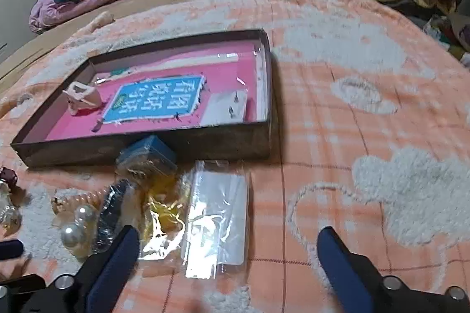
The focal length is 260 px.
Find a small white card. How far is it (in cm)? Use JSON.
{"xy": [227, 107], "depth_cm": 24.8}
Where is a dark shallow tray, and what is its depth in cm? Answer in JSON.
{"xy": [222, 140], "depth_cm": 19.6}
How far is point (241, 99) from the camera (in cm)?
25.2
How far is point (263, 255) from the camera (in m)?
0.159
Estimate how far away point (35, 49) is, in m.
0.870
